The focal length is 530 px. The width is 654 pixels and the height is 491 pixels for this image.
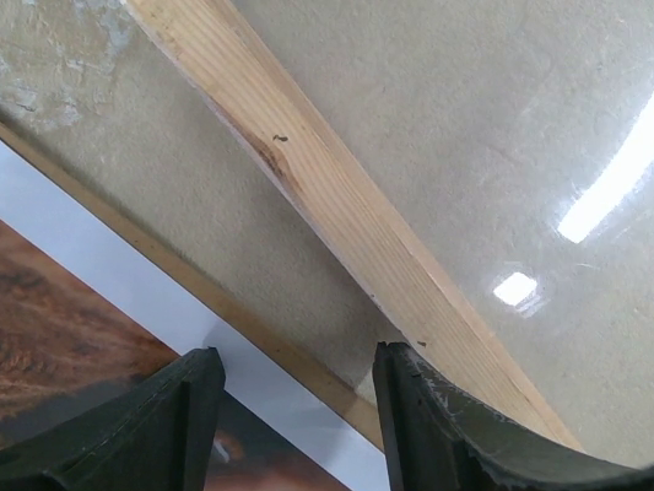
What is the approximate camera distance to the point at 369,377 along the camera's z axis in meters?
0.159

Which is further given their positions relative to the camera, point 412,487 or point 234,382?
point 234,382

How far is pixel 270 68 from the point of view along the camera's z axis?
137 mm

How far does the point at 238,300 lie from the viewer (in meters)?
0.149

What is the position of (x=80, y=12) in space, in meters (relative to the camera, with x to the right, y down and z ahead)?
(-0.060, -0.057, 0.130)

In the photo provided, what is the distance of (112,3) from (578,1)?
121mm

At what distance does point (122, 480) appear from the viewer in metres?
0.077

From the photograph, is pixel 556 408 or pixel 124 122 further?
pixel 556 408

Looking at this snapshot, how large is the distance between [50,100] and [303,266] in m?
0.078

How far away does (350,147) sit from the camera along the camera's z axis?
14.4 centimetres

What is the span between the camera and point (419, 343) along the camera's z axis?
14.5 cm

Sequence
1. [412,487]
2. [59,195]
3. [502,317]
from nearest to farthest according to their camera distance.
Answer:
[412,487], [59,195], [502,317]

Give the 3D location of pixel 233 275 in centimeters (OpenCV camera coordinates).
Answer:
(-2.6, 0.9, 14.7)

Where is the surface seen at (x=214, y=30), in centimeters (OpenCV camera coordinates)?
(-2.7, -5.0, 12.6)

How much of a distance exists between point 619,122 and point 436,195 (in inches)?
2.24

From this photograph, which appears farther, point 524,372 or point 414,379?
point 524,372

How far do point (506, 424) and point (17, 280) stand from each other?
12.4cm

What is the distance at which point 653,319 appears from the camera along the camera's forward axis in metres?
0.166

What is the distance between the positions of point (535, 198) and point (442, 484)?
98mm

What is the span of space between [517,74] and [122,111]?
10.5cm

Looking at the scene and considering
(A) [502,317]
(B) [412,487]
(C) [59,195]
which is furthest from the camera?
(A) [502,317]

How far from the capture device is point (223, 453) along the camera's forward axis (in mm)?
155

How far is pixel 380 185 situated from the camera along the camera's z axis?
147 millimetres
